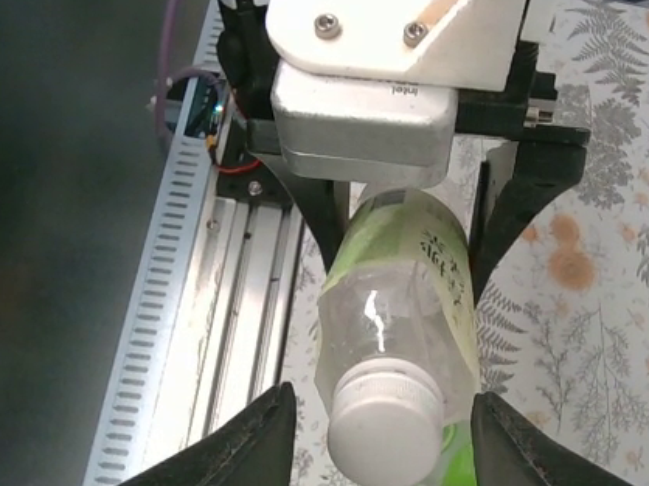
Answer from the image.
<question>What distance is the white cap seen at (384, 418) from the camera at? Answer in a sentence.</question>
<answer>The white cap seen at (384, 418) appears at a camera distance of 15.1 centimetres.</answer>
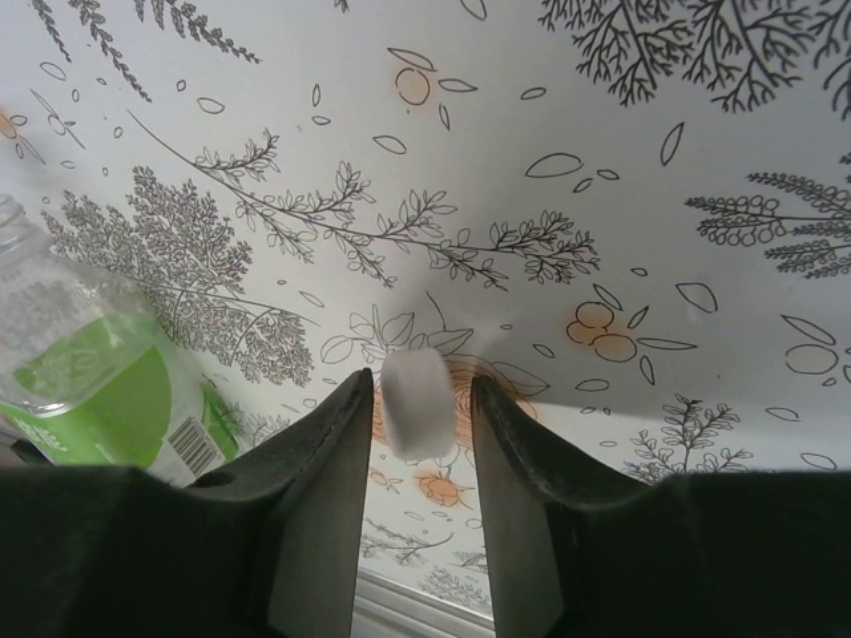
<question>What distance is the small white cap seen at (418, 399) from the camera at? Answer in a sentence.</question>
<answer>The small white cap seen at (418, 399) appears at a camera distance of 14.9 centimetres.</answer>
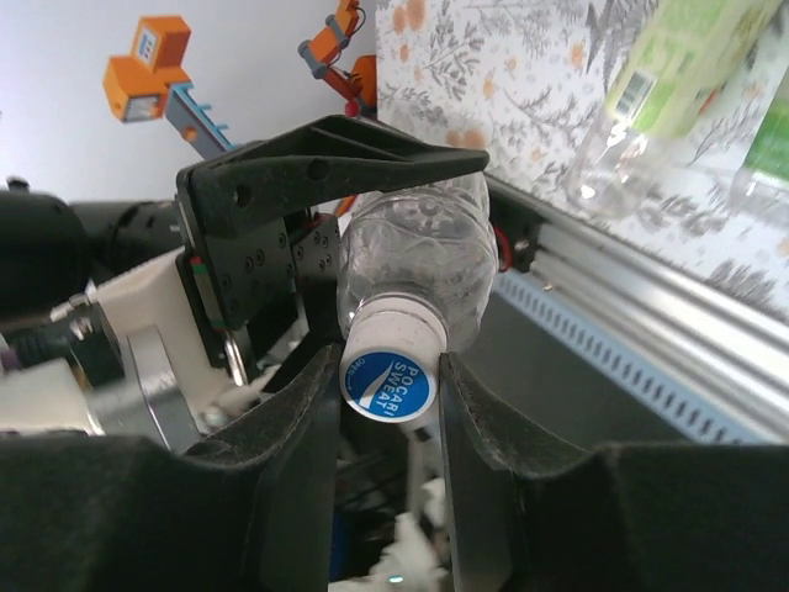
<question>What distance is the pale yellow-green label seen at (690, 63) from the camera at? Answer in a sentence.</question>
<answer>The pale yellow-green label seen at (690, 63) appears at a camera distance of 27.2 centimetres.</answer>
